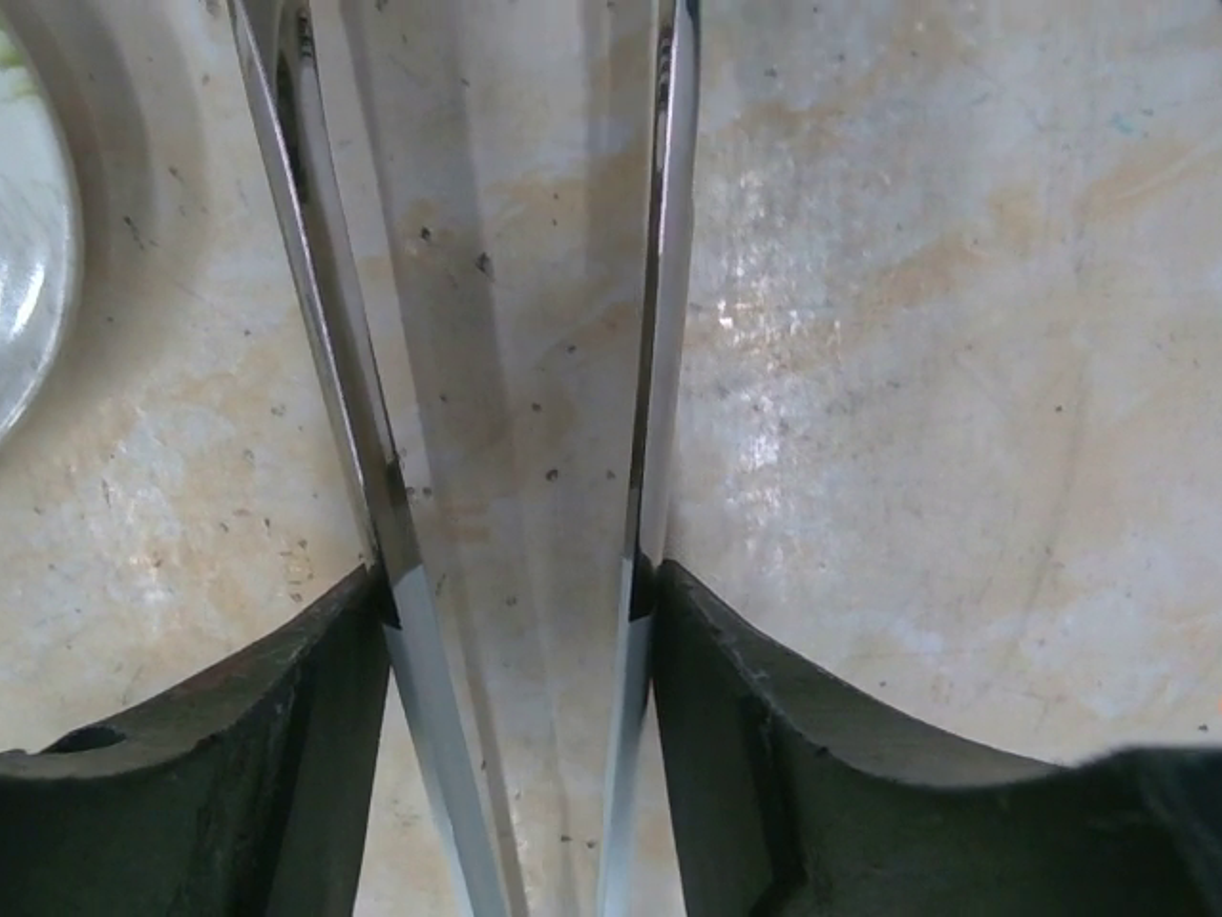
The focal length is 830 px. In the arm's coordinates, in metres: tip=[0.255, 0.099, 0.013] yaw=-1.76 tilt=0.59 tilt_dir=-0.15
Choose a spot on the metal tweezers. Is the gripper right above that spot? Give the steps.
Metal tweezers: at (415, 667)
Spot straight below the gripper: (521, 573)
Gap right in the picture ≈ -0.019 m
Gap up in the picture ≈ -0.016 m
Picture right, in the arm's axes = (cos(yaw), sin(yaw)) = (cos(-1.76), sin(-1.76)) = (-0.188, -0.982)
Picture up, in the arm's axes = (-sin(yaw), cos(yaw)) = (0.982, -0.188)
Move = gap right × picture right + gap up × picture up = -0.019 × (-0.188, -0.982) + (-0.016) × (0.982, -0.188) = (-0.012, 0.022) m
Target = tip + move = (0.255, 0.099) + (-0.012, 0.022) = (0.243, 0.121) m
Distance to move = √((-0.012)² + 0.022²) = 0.025 m
Lined up (within 0.02 m)? 0.025 ≥ 0.02, so no
